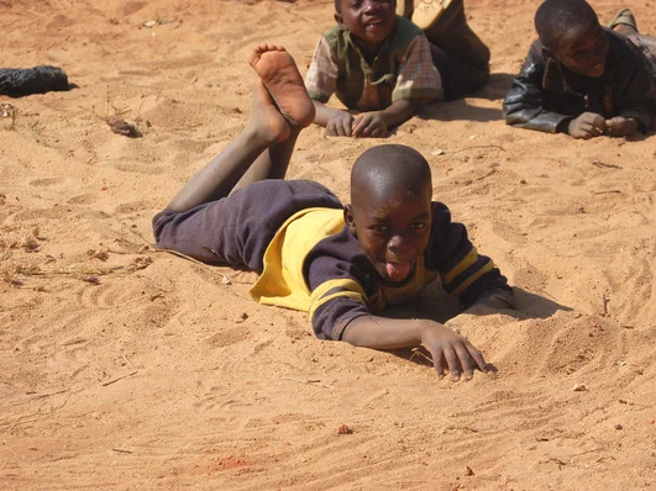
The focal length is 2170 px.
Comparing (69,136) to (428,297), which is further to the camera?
(69,136)

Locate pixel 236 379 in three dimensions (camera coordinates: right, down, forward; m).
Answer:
(-0.34, 0.50, 8.06)

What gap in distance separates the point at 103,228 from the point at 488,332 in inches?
131

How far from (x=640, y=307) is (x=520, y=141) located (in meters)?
5.34

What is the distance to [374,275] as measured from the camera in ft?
30.0

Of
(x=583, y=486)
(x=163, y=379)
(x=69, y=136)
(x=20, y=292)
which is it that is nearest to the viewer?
(x=583, y=486)

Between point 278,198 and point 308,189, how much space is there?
254 millimetres

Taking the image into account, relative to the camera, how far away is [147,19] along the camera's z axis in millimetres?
20166

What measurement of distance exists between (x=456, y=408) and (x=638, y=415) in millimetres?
627

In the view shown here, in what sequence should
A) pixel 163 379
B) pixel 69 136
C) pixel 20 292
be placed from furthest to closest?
pixel 69 136 > pixel 20 292 > pixel 163 379

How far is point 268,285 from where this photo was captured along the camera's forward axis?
9713 mm

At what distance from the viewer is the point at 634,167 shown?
1346cm

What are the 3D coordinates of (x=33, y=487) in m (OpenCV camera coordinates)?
(-0.89, 0.73, 6.54)

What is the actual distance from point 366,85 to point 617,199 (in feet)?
13.0

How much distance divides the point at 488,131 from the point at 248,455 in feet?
27.8

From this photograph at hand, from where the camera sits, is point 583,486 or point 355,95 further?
point 355,95

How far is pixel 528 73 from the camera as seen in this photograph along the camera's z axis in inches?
606

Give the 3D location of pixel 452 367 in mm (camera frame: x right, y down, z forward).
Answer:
(458, 447, 7962)

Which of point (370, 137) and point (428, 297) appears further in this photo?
point (370, 137)

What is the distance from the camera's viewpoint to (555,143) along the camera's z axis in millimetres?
14484

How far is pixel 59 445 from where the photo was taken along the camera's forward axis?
277 inches

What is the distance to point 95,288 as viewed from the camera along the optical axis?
985 centimetres

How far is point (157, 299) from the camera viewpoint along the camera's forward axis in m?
9.67
